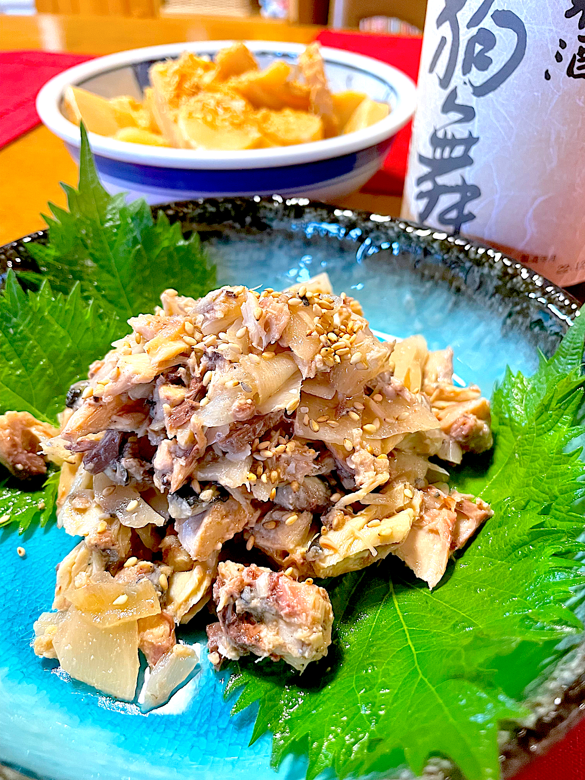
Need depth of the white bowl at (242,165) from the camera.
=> 36.0 cm
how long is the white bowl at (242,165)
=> 16.0 cm
